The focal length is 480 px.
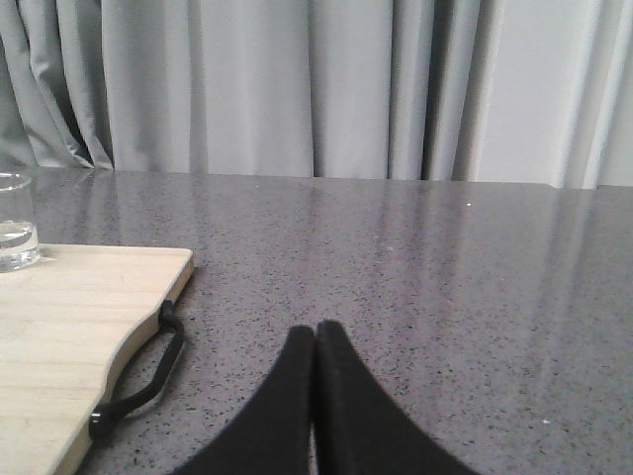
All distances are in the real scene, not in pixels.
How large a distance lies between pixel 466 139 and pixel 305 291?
18.17 inches

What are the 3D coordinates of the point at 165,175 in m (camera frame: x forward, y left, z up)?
(0.700, 0.223, 0.074)

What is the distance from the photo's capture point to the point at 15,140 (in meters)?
0.708

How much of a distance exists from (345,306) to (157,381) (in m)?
0.150

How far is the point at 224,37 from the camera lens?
2.221ft

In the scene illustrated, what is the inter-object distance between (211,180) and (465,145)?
0.382 meters

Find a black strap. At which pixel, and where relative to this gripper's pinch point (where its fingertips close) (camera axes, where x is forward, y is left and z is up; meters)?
(172,360), offset (0.157, 0.084, -0.043)

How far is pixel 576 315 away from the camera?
1.178 ft

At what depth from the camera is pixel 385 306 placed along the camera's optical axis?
361 mm

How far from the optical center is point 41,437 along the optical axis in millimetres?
203

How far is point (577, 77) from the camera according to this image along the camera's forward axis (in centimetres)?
67.3

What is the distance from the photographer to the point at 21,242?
1.156ft

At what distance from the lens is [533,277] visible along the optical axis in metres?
0.419

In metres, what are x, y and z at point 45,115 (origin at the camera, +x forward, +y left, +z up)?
(0.684, 0.385, 0.156)

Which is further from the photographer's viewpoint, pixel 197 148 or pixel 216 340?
pixel 197 148

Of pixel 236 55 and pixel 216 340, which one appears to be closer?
pixel 216 340

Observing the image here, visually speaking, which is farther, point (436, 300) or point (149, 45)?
point (149, 45)

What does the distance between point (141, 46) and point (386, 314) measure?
53.4cm
